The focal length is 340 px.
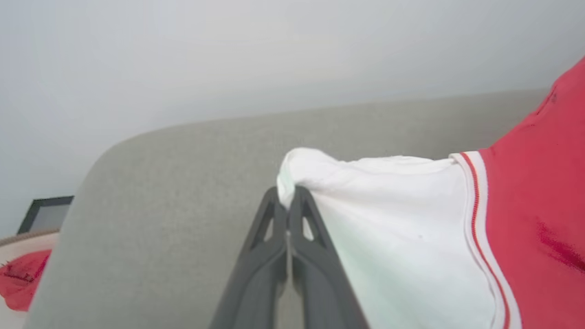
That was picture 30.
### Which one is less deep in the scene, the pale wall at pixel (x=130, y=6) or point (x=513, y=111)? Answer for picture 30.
Point (x=513, y=111) is closer to the camera.

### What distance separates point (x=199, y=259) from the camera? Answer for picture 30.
The depth is 32.0 centimetres.

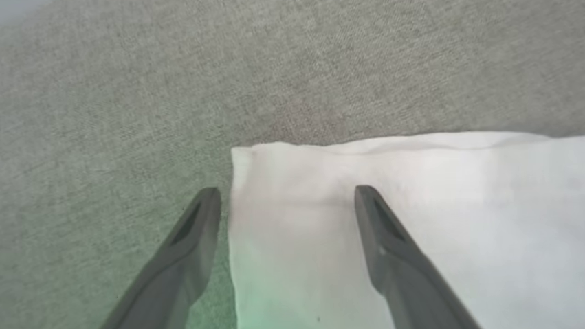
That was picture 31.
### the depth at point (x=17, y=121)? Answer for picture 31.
The camera is 13.4 centimetres from point (x=17, y=121).

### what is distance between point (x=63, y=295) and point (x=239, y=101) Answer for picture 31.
9.4 centimetres

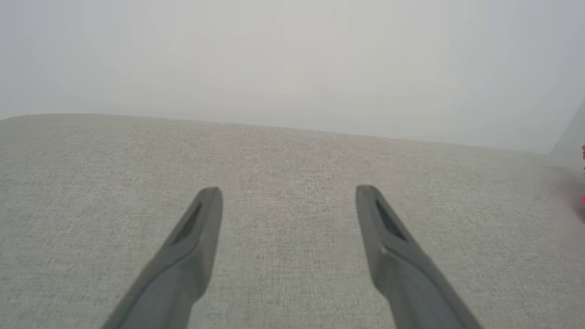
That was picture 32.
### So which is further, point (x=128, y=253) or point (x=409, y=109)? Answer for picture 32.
Point (x=409, y=109) is further away.

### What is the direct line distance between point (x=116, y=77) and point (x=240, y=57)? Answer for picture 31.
roughly 5.1 centimetres

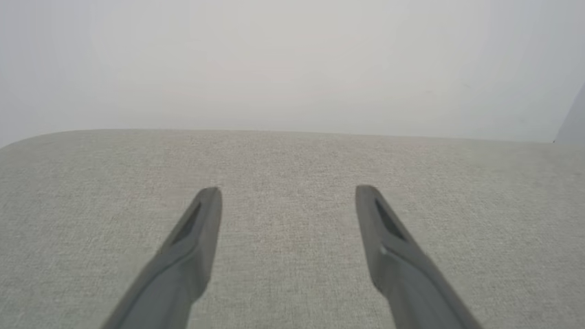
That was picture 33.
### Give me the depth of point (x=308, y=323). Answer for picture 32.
About 19.8 centimetres from the camera.

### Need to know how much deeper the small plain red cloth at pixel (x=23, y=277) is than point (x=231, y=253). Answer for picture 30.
My estimate is 29.6 centimetres.

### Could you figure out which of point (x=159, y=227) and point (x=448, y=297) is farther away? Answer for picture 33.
Point (x=159, y=227) is deeper.

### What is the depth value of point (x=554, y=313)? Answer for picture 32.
Approximately 22.2 centimetres.

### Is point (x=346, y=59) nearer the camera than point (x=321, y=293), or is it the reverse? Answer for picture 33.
I'd say point (x=321, y=293).

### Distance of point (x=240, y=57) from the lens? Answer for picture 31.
Roughly 13.3 centimetres from the viewpoint.

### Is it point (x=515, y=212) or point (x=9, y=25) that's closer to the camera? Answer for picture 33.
Point (x=515, y=212) is closer.

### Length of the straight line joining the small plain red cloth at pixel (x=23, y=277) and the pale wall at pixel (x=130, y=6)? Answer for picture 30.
Just about 53.1 centimetres.

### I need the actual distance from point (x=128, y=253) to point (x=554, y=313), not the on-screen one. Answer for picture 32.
Around 29.2 centimetres.

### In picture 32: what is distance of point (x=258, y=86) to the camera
Maybe 58.9 centimetres.

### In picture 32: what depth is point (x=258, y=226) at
Somewhere near 25.7 centimetres.

